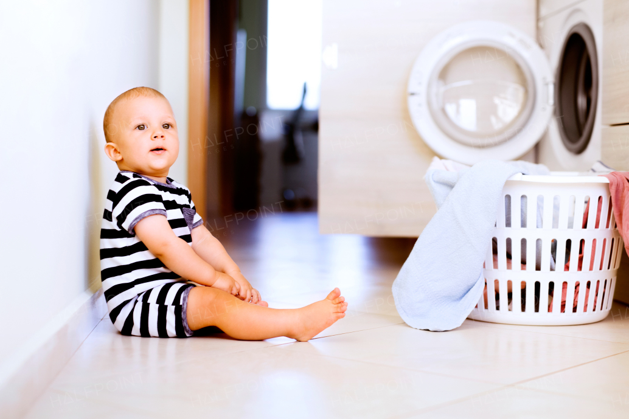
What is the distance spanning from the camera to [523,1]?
1.90m

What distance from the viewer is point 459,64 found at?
1.92m

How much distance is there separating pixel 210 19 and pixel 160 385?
260cm

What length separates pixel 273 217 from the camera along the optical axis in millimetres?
4256

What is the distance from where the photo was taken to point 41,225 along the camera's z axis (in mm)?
892

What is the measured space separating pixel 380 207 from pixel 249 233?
1.30 m

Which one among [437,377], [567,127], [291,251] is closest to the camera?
[437,377]

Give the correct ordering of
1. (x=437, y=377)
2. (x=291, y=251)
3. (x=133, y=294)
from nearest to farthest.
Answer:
(x=437, y=377)
(x=133, y=294)
(x=291, y=251)

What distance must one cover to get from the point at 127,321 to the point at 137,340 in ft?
0.12

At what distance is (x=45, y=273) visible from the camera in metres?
0.92

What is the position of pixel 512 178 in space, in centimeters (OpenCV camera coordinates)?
(37, -6, 116)

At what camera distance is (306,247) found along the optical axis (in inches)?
101

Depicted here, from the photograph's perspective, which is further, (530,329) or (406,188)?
(406,188)

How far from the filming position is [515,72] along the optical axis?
1.89 metres

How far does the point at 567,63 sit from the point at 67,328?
153 centimetres

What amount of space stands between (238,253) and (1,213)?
1630 mm

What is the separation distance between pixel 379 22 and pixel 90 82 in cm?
100

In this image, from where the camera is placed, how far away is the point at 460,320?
46.0 inches

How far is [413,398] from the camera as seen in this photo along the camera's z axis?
0.81 metres

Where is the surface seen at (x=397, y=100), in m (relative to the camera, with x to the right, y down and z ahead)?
(0.25, -0.33, 1.89)

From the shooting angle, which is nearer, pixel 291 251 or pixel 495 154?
pixel 495 154

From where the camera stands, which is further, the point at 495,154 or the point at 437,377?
the point at 495,154

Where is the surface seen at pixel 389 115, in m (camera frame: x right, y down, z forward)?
(0.23, -0.29, 1.90)
